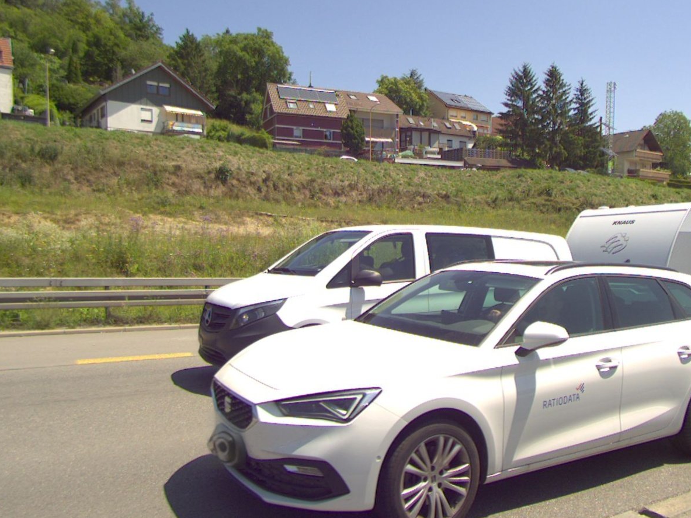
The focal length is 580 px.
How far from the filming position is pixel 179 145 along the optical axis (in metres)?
42.6

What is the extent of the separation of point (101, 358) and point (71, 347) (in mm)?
1122

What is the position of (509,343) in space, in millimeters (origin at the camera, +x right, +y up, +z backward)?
(1049, -515, -3634)

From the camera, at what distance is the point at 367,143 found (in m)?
64.2

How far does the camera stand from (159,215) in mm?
34368

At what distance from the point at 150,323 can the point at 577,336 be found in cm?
905

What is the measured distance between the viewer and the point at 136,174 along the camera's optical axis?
37.1m

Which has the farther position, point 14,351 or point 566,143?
point 566,143

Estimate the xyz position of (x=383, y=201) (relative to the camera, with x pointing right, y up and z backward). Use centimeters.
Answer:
(314, 450, -4702)

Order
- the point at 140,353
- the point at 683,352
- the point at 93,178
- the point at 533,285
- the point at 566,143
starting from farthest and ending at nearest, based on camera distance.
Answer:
the point at 566,143 → the point at 93,178 → the point at 140,353 → the point at 533,285 → the point at 683,352

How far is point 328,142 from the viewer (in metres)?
68.7

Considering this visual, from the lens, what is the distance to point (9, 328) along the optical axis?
10020 millimetres

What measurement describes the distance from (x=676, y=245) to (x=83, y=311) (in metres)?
11.1

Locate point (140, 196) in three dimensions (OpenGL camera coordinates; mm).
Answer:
(-12596, 3703, -35880)

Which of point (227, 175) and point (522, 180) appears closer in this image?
point (227, 175)

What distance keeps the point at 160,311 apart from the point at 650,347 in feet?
33.9

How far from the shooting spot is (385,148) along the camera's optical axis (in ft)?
247

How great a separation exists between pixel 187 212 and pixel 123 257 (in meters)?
19.8

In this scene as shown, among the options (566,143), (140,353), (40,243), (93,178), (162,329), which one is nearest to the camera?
(140,353)

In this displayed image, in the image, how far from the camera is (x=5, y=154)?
1329 inches

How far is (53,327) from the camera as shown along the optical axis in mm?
10331

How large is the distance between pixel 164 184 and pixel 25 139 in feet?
27.0

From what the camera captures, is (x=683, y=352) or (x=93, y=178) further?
(x=93, y=178)
